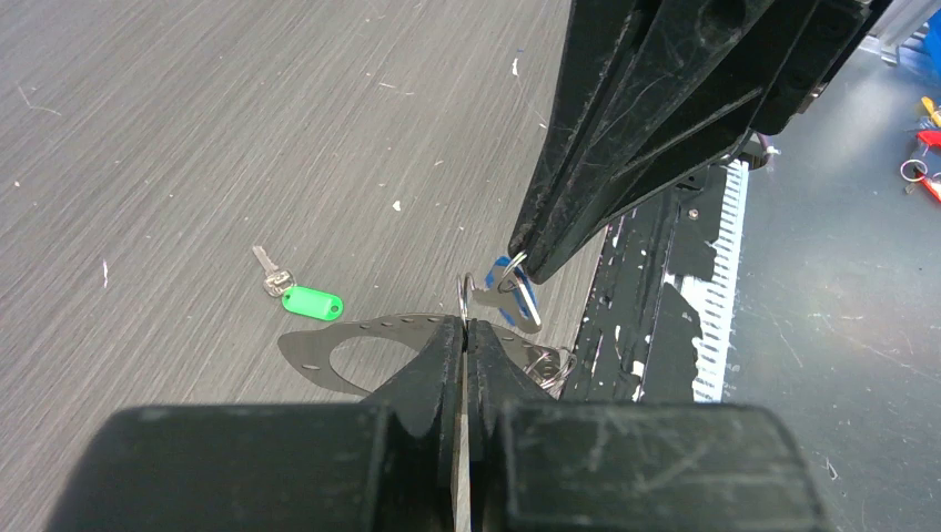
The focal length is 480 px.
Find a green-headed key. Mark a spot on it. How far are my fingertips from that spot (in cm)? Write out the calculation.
Where the fingertips would meet: pixel (462, 326), depth ≈ 14.9 cm
Green-headed key: pixel (305, 302), depth ≈ 38.7 cm
Ahead = object depth − fingertip depth = 38.7 − 14.9 = 23.8 cm
Right of the fingertips ≈ -13.1 cm
Down from the fingertips ≈ 0.9 cm
Total distance = √(ahead² + right² + down²) = √(23.8² + (-13.1)² + 0.9²) = 27.2 cm
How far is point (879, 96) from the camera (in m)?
0.60
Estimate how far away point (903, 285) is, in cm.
47.1
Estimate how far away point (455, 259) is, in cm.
42.5
